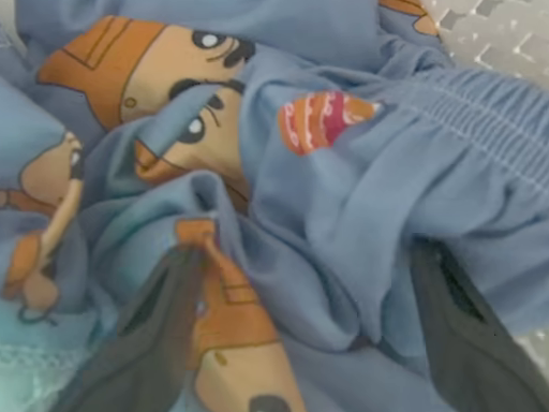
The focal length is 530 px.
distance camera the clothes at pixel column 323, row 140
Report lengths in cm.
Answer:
9.9cm
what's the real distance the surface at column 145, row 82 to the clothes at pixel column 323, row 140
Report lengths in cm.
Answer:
4.7cm
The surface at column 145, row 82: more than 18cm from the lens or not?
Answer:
no
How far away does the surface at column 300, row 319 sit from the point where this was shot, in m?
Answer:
0.104m
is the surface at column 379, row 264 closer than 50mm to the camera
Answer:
no
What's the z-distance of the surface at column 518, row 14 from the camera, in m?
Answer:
0.100m
